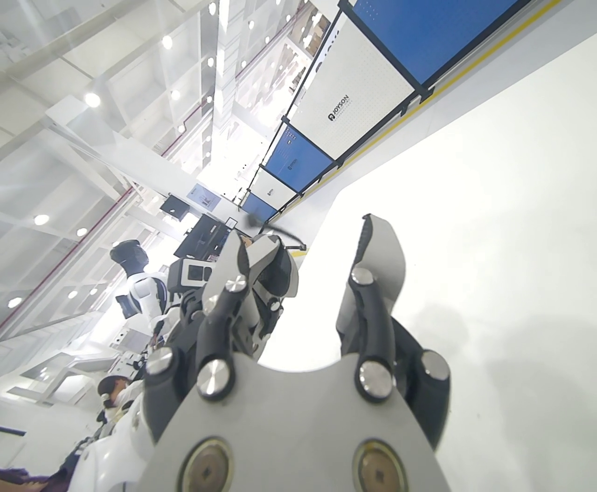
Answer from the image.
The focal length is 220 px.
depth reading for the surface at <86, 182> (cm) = 597
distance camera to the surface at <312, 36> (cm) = 692
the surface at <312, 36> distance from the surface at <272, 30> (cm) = 135
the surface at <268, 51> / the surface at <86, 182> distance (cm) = 692
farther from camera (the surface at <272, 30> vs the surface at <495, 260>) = surface at <272, 30>
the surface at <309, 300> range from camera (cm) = 48
